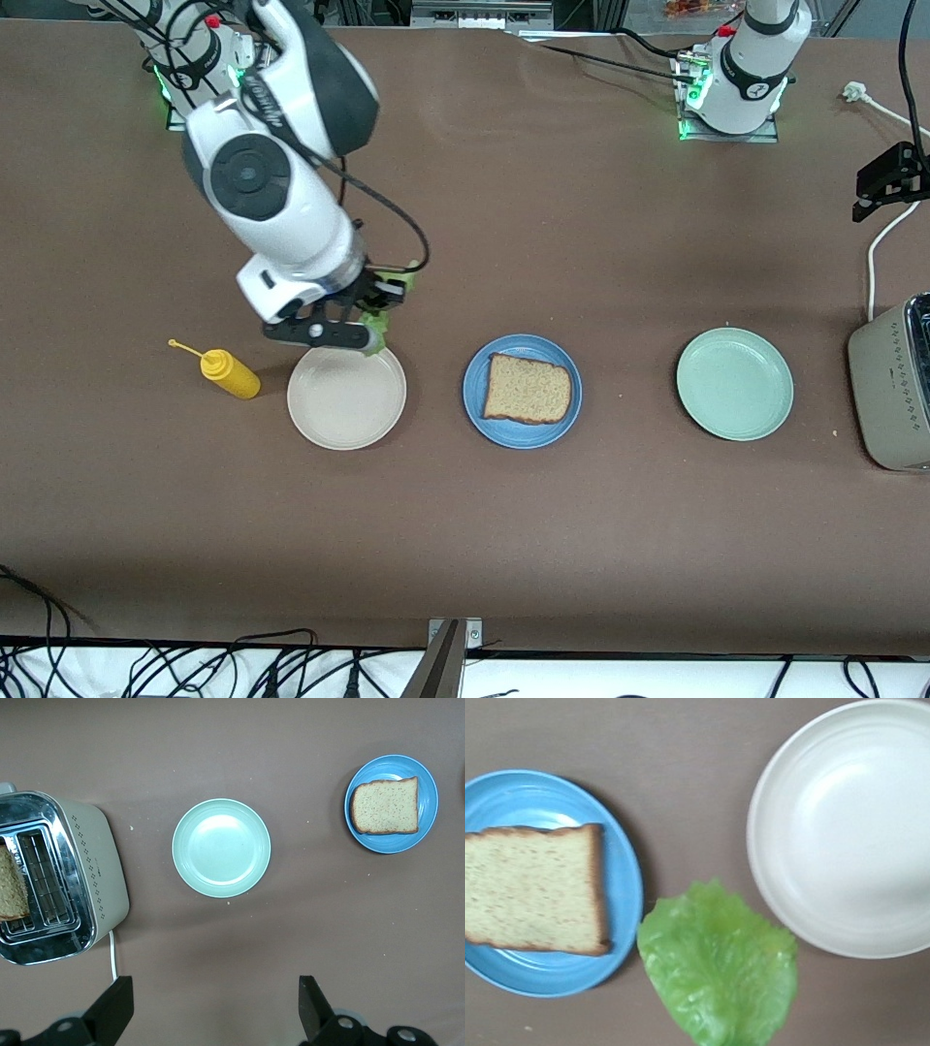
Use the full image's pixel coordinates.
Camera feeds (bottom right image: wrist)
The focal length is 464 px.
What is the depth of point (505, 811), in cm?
39.3
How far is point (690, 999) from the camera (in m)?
0.15
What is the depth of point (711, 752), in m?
0.38
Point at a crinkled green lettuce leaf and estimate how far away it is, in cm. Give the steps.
Location: (721, 969)
Endpoints: (672, 898), (775, 1032)
Size in the image = √((775 − 672)² + (1032 − 898)²) = 169 px
Real size ≈ 6.0 cm
Distance from the camera = focal length × real size ÷ size in the image = 464 × 6.0 ÷ 169 = 16.5 cm
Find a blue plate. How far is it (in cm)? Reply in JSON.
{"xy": [531, 798], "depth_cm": 38.7}
